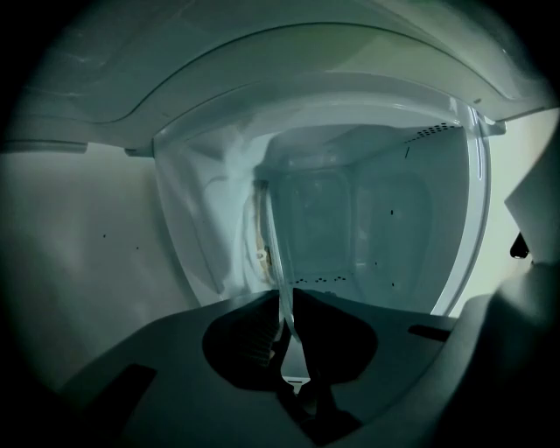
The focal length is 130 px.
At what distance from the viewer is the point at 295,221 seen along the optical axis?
24.5cm

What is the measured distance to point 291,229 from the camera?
24.6 cm

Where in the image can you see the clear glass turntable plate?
[271,245]

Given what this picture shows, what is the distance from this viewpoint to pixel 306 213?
0.246 m
